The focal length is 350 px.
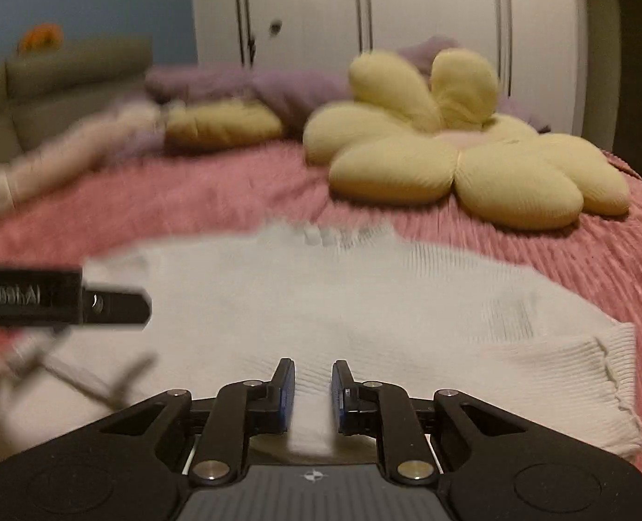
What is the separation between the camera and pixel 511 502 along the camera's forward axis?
1.58 inches

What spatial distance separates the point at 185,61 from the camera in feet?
6.729

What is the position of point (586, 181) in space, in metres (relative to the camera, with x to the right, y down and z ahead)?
(0.339, -0.109, 0.339)

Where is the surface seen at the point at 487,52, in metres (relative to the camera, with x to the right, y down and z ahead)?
(0.933, -1.186, 1.528)

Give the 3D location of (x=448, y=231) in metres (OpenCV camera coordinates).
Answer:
(0.127, -0.030, 0.328)

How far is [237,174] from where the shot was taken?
1.827ft

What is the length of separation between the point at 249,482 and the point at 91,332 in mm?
229

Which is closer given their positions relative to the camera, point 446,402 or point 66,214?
point 446,402

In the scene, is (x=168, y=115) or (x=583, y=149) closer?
(x=583, y=149)

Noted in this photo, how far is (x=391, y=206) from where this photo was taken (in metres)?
0.389

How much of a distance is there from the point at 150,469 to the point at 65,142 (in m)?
0.914

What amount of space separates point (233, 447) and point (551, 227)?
37.1 centimetres

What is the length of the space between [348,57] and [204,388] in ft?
7.035

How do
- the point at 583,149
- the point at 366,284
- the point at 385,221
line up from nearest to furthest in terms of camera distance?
1. the point at 366,284
2. the point at 385,221
3. the point at 583,149

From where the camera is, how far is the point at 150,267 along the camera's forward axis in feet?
0.978

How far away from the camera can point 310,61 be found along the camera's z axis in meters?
1.932

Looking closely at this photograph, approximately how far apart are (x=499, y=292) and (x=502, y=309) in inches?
0.70

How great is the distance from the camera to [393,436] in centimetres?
6.6

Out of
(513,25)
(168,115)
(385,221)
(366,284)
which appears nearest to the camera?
(366,284)

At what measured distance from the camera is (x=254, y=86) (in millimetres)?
744

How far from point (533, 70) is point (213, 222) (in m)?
1.994

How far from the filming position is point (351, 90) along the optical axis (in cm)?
57.9

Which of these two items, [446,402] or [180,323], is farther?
[180,323]
